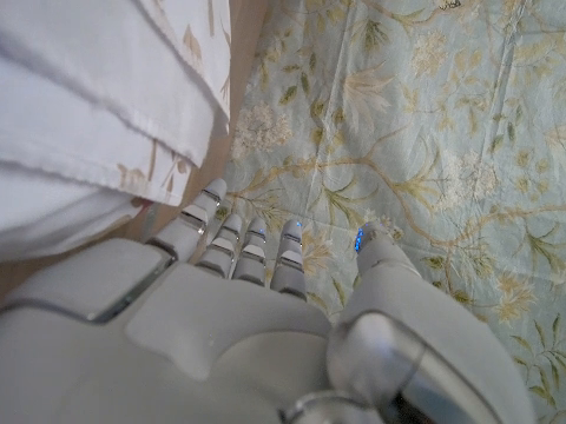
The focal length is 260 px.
The spot at (495, 181) appears at a camera distance of 55 cm.
Along the camera's viewing axis, the spot at (284, 138) is 52 cm out.
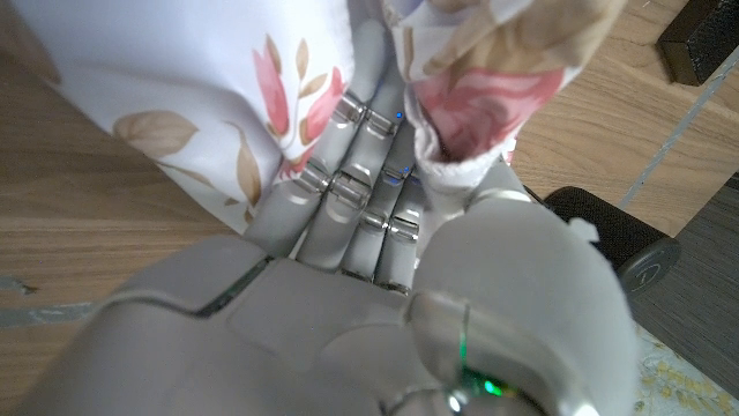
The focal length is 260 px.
The spot at (632, 294) appears at a camera distance of 25 cm.
Along the camera's viewing axis, the spot at (676, 37) is 22 cm out.
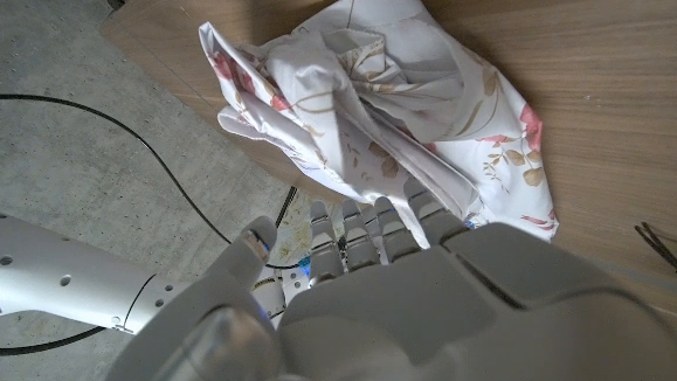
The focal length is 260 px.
The spot at (85, 83) appears at a camera distance of 70 cm.
Along the camera's viewing axis, the spot at (559, 36) is 18 cm out.
